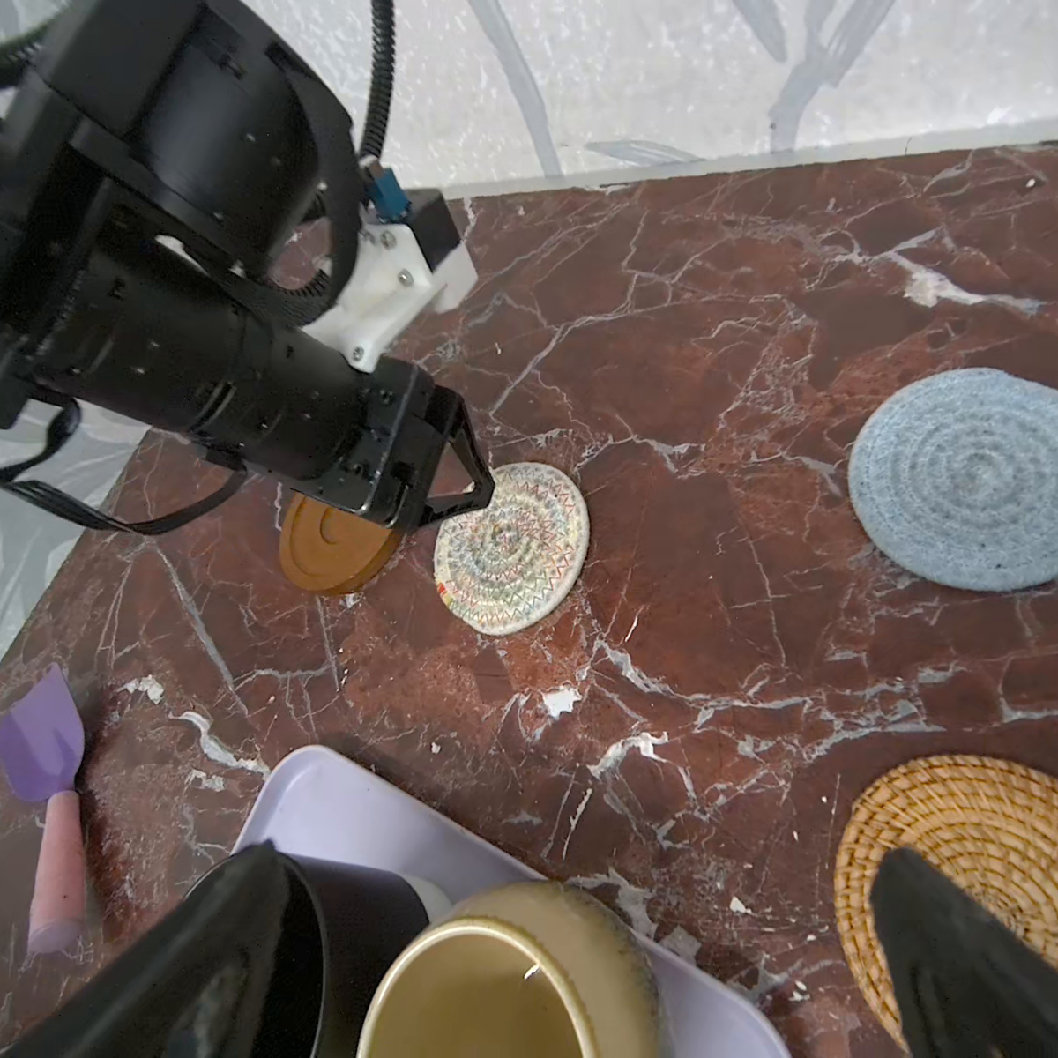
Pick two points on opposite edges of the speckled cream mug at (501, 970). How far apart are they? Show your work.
Real span ≈ 8.9 cm
Edge pixels: (389, 970), (650, 970)
Span in pixels = 650 - 389 = 261 px
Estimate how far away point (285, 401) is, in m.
0.233
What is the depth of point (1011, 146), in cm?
34.7
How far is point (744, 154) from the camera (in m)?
0.460
